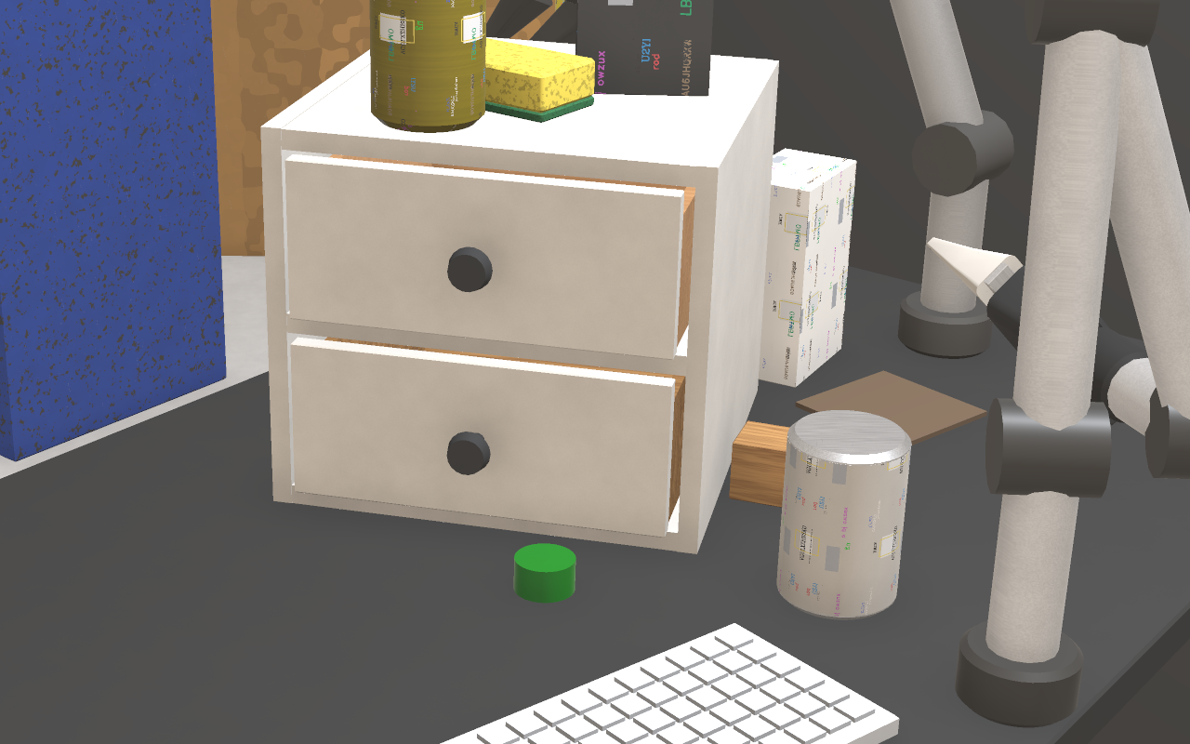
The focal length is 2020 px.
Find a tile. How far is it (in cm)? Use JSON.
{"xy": [897, 405], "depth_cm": 152.4}
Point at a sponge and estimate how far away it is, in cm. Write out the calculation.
Location: (535, 81)
Opposite edges: (485, 74), (592, 95)
Apparent size = sqrt((592 - 485)**2 + (95 - 74)**2) = 109 px
Actual size ~ 7.2 cm
Depth = focal length * actual size / apparent size = 2020 * 7.2 / 109 = 133.4 cm
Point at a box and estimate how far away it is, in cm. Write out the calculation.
Location: (805, 264)
Opposite edges: (799, 383), (815, 153)
Apparent size = sqrt((815 - 799)**2 + (383 - 153)**2) = 231 px
Actual size ~ 17.9 cm
Depth = focal length * actual size / apparent size = 2020 * 17.9 / 231 = 156.5 cm
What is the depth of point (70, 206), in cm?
337.8
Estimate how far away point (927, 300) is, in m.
1.630
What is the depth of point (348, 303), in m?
1.271
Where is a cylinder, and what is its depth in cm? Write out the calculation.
Location: (544, 573)
Opposite edges: (514, 572), (575, 572)
Apparent size = 575 - 514 = 61 px
Actual size ~ 3.7 cm
Depth = focal length * actual size / apparent size = 2020 * 3.7 / 61 = 122.5 cm
